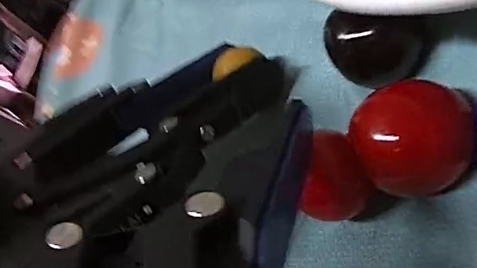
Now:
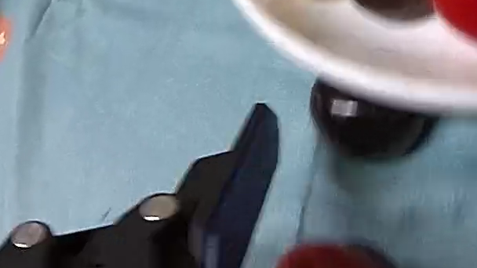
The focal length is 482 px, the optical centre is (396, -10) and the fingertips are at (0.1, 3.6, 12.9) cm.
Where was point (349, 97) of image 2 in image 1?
[353, 20]
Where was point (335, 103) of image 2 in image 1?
[343, 30]
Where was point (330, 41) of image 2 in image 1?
out of view
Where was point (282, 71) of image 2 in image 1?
[314, 23]
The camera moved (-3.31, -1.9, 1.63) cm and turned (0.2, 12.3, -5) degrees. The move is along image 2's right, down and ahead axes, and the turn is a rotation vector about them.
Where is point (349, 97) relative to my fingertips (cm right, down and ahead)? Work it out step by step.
In image 1: (353, 20)
Lens distortion: small
Without the rotation = (353, 20) rotated by (-0.2, -12.3, 5) degrees = (242, 14)
Shift in x = 242 - 349 = -107 px
Pixels from centre = 242 - 396 = -154 px
Depth = (focal length * move right - pixels from centre * move ahead) / shift = (482 * (-3.31) - (-154) * 1.63) / (-107) = (-1595.42 - (-251.02)) / (-107) = -1344.4 / (-107) = 12.6 cm
Right of the camera = (x - centre x) * depth / focal length = (349 - 396) * 12.6 / 482 = -1.2 cm
Down from the camera = (y - centre y) * depth / focal length = (97 - (-10)) * 12.6 / 482 = 2.8 cm
Offset = (right, down, depth) - fingertips = (-1.2, 2.8, 12.6) - (0.1, 3.6, 12.9) = (-1.3, -0.8, -0.3) cm
Is that point where the fingertips would close? yes
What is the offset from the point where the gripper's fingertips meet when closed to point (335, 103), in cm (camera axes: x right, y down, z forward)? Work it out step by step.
In image 1: (343, 30)
Lens distortion: small
Without the rotation = (343, 30) rotated by (-0.2, -12.3, 5) degrees = (231, 24)
Shift in x = 231 - 335 = -104 px
Pixels from centre = 231 - 396 = -165 px
Depth = (focal length * move right - pixels from centre * move ahead) / shift = (482 * (-3.31) - (-165) * 1.63) / (-104) = (-1595.42 - (-268.95)) / (-104) = -1326.47 / (-104) = 12.8 cm
Right of the camera = (x - centre x) * depth / focal length = (335 - 396) * 12.8 / 482 = -1.6 cm
Down from the camera = (y - centre y) * depth / focal length = (103 - (-10)) * 12.8 / 482 = 3.0 cm
Offset = (right, down, depth) - fingertips = (-1.6, 3.0, 12.8) - (0.1, 3.6, 12.9) = (-1.7, -0.6, -0.1) cm
Is that point where the fingertips would close? yes
